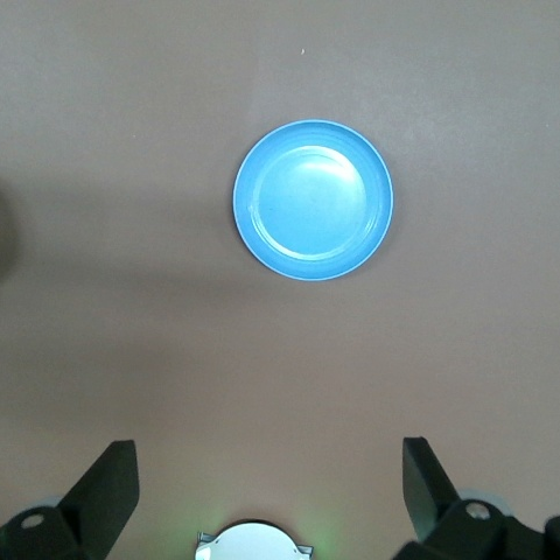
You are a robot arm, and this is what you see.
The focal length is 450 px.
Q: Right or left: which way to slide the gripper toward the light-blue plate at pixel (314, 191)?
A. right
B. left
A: A
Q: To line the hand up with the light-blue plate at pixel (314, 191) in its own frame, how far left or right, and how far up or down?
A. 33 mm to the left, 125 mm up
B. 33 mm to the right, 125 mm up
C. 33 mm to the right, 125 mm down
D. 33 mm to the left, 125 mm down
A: B
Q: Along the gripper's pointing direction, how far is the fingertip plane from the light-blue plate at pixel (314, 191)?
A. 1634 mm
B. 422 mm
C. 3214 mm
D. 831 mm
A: B
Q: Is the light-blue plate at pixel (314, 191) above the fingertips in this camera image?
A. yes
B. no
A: A
